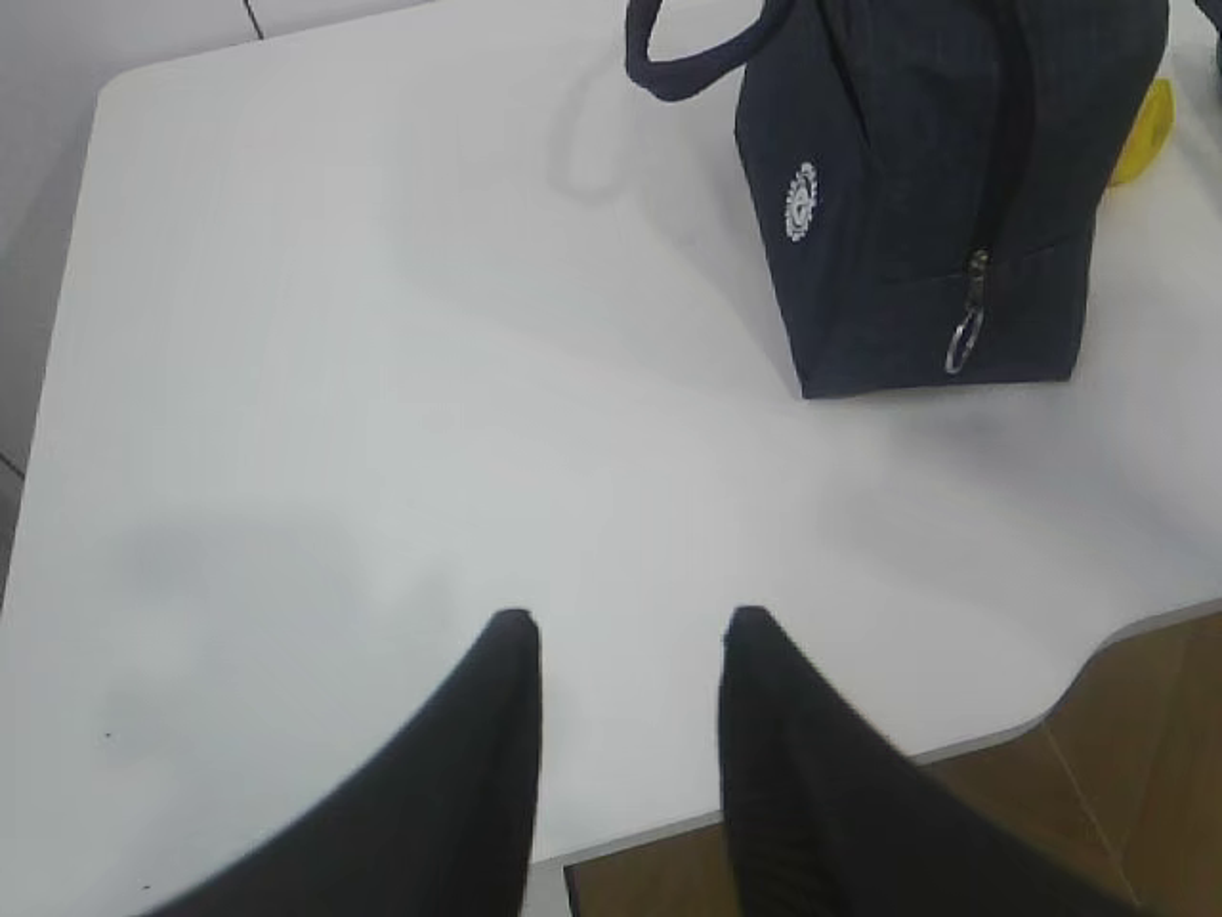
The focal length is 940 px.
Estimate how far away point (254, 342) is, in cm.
50.4
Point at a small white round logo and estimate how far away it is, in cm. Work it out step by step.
Position in the image: (804, 190)
Edge pixels: (801, 163), (801, 237)
Size in the image = 237 − 163 = 74 px
Actual size ≈ 3.3 cm
Distance from the camera = focal length × actual size / size in the image = 940 × 3.3 / 74 = 41.9 cm
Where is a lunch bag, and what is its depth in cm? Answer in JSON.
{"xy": [930, 144], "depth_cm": 34.6}
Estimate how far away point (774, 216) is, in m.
0.469
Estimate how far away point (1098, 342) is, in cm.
44.2
